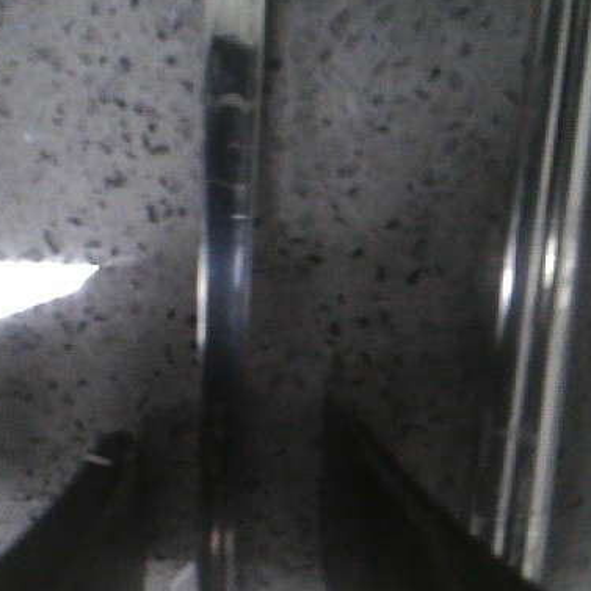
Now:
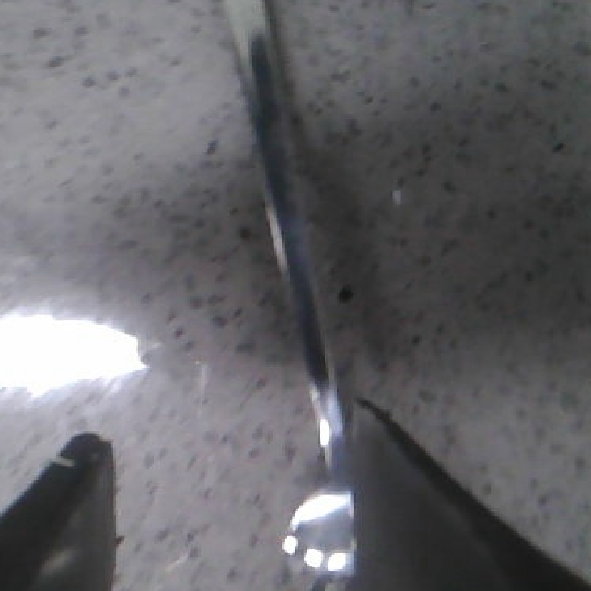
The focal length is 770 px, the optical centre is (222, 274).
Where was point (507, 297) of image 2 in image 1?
out of view
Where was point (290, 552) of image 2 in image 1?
out of view
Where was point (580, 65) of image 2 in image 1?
out of view
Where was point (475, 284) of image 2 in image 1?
out of view
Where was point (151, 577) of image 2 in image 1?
out of view
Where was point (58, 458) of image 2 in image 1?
on the gripper
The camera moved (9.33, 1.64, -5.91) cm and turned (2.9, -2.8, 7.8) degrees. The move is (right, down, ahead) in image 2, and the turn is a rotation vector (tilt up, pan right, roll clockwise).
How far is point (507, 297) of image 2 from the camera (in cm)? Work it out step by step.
Same point in image 1: out of view, so can't triangulate
Depth ≈ 17.6 cm
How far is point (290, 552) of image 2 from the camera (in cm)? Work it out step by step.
Same point in image 1: out of view, so can't triangulate
Depth ≈ 18.7 cm
